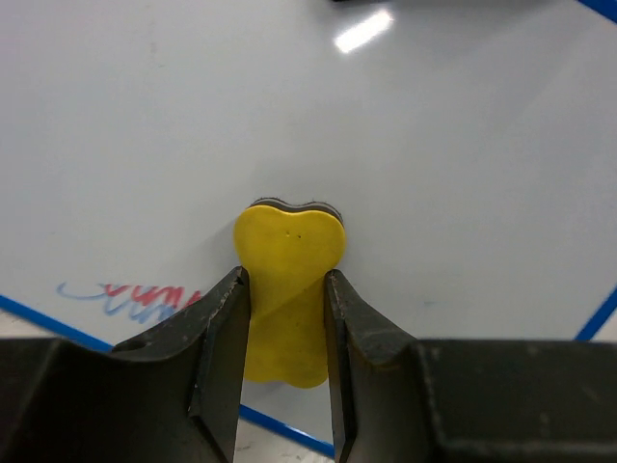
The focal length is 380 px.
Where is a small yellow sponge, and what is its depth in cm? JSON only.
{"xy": [287, 245], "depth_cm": 13.3}
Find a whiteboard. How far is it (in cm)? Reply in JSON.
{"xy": [457, 135], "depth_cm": 14.1}
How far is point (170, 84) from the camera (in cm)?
14.0
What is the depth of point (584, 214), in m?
0.15
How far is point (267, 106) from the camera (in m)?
0.14
